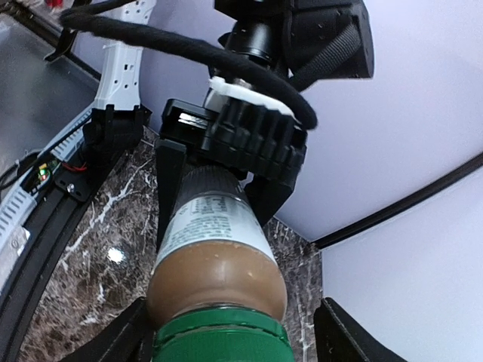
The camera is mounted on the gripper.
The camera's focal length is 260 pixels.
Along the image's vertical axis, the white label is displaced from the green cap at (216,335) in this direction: up.
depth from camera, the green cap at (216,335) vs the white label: closer
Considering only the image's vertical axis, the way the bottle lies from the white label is down.
